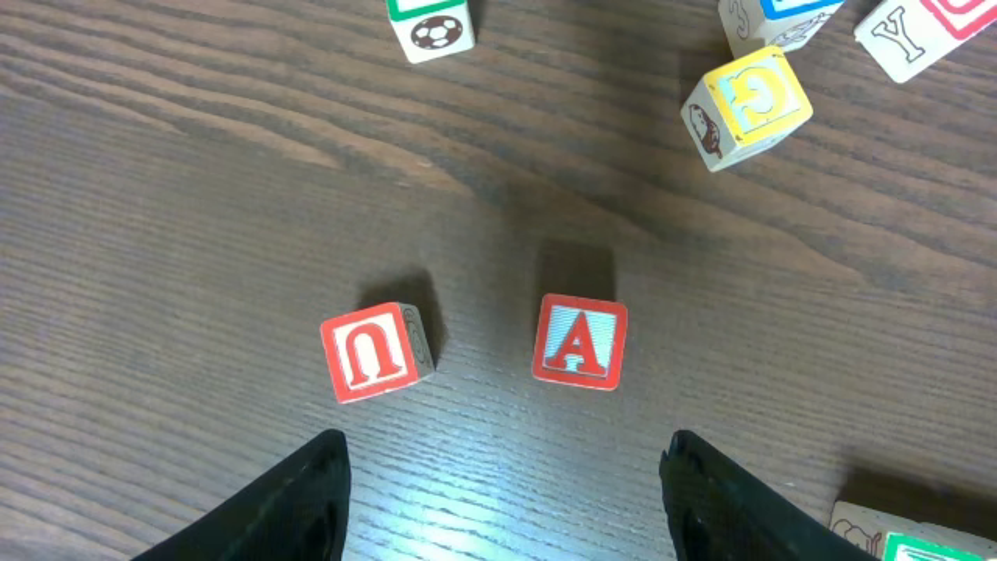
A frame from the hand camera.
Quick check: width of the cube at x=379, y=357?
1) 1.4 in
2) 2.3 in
1) 1.4 in
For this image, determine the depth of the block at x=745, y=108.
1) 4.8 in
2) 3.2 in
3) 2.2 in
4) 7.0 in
4) 7.0 in
